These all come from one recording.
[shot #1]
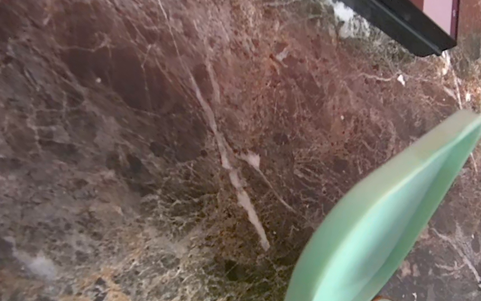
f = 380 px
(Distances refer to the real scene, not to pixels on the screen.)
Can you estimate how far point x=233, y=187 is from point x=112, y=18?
8.0 centimetres.

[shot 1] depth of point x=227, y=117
17.9 centimetres.

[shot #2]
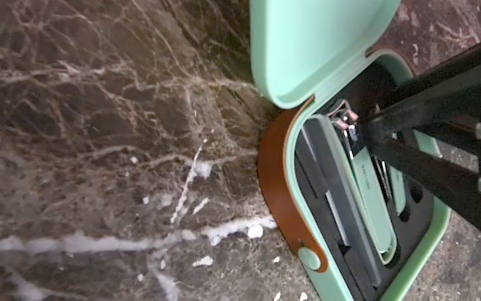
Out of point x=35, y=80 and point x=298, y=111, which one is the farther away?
Point x=298, y=111.

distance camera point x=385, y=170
19.1 centimetres.

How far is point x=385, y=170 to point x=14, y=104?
16.0 centimetres.

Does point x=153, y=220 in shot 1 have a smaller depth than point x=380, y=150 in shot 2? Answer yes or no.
Yes.

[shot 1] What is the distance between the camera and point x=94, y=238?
13.8 centimetres.

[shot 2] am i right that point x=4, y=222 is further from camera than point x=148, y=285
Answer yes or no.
No.

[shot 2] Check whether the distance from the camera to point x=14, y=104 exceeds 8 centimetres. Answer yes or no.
Yes.

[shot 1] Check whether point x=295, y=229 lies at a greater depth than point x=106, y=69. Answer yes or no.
Yes.

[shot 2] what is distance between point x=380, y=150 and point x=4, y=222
15.3 centimetres.

